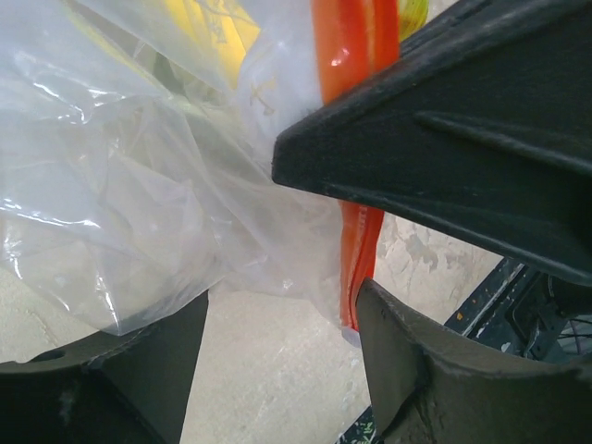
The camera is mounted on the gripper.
(1) The spot at pixel <330, 191> is how far from the camera, in cm? No need to be exact. Just the number.
Solution: 9
(2) Taking depth into account, what's the distance between the spot at pixel <333, 191> and the spot at pixel <413, 268>, in cm? No need to be exact. Just the number.
Solution: 32
(3) Which is at less depth: the spot at pixel <333, 191> or the spot at pixel <161, 65>?
Solution: spot at pixel <333, 191>
